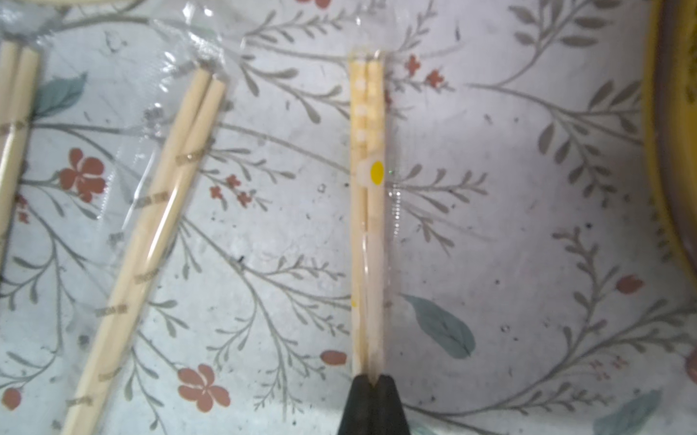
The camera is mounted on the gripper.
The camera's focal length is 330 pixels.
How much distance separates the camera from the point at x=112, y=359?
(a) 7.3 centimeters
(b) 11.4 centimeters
(b) 11.4 centimeters

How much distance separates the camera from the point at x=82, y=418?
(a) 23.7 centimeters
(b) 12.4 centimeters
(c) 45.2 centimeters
(b) 12.4 centimeters

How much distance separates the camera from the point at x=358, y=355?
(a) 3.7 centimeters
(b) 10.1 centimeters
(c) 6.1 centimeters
(b) 10.1 centimeters

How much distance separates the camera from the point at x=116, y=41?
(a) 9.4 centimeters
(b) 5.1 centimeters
(a) 9.4 centimeters

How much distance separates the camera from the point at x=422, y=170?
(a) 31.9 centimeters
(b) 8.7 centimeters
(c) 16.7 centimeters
(b) 8.7 centimeters

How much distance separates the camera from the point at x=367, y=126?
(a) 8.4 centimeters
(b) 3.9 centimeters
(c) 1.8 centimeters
(a) 8.4 centimeters

